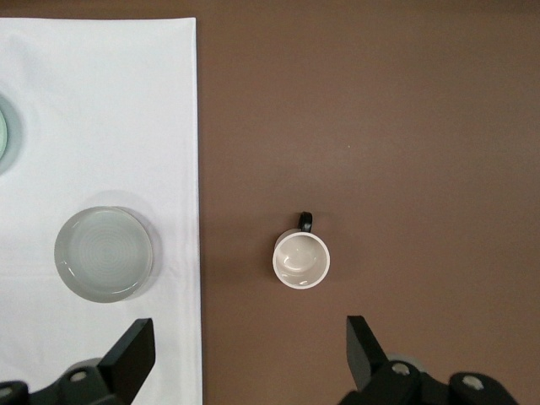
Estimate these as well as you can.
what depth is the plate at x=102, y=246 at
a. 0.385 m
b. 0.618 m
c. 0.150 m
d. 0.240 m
b.
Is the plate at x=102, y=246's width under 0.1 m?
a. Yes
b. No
b.
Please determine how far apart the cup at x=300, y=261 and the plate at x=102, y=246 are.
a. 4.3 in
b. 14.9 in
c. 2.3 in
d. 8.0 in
b.
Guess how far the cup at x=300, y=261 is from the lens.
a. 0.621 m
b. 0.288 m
a.
